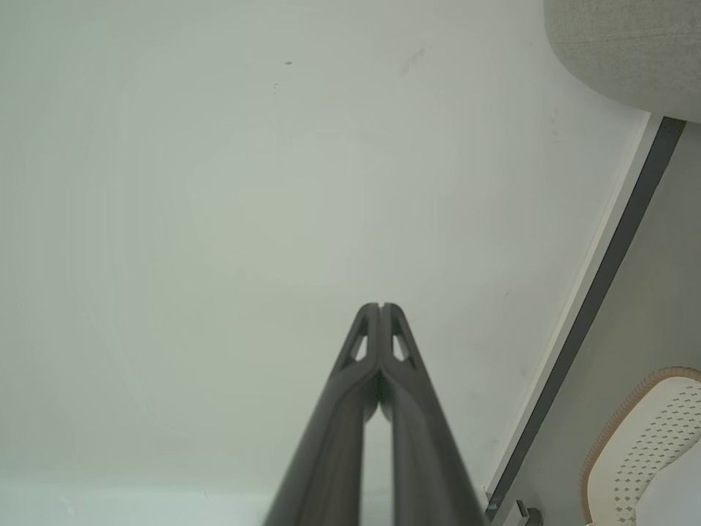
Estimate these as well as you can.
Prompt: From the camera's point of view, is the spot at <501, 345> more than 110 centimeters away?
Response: no

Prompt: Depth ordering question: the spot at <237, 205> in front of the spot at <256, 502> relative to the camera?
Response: yes

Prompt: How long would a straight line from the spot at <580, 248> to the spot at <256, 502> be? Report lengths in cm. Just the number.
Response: 104.4

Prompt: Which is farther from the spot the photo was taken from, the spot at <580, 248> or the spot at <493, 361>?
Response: spot at <493, 361>

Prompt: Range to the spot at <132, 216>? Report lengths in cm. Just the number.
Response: 59.9

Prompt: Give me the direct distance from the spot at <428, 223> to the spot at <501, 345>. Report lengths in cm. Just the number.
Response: 31.7

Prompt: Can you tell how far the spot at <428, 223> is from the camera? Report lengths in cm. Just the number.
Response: 58.6

